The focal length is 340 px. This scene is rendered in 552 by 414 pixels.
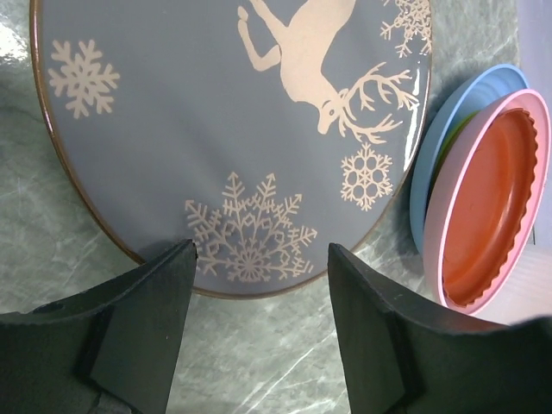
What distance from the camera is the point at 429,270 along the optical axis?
0.843ft

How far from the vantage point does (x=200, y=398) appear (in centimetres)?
21.6

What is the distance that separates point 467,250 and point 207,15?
322mm

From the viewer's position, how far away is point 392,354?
0.067 meters

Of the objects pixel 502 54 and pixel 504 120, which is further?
pixel 502 54

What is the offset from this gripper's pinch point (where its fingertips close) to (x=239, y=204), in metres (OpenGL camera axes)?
(-0.012, 0.020, -0.021)

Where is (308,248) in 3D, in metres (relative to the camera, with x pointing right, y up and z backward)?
(0.020, -0.024, -0.203)

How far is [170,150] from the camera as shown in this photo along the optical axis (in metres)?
0.140

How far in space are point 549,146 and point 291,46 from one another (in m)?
0.297

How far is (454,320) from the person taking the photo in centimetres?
6.7

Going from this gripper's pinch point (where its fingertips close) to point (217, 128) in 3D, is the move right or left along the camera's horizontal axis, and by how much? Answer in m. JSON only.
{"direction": "left", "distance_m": 0.020}

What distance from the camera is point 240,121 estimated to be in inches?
6.25

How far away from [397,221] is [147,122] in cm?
23.3

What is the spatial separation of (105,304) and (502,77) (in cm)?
35.1

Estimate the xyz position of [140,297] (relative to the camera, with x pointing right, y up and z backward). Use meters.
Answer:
(-0.036, -0.023, -0.089)

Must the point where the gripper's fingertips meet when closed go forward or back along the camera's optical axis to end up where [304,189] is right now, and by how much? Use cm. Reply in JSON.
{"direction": "forward", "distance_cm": 4.6}

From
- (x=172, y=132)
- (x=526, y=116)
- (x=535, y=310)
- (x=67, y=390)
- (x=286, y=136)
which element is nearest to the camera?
(x=67, y=390)

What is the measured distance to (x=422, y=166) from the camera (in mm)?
264

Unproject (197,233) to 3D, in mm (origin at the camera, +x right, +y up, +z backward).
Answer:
(-36, -11, -158)

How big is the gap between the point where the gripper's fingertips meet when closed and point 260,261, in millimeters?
36

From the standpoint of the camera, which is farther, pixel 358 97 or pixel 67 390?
pixel 358 97

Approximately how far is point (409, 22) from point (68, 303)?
0.219 metres

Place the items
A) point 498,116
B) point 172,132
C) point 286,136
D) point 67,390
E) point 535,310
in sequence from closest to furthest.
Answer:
point 67,390 → point 172,132 → point 286,136 → point 498,116 → point 535,310

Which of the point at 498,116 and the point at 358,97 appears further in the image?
the point at 498,116

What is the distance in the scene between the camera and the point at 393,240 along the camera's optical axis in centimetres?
30.2

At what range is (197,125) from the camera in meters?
0.145

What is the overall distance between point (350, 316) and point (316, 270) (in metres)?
0.103
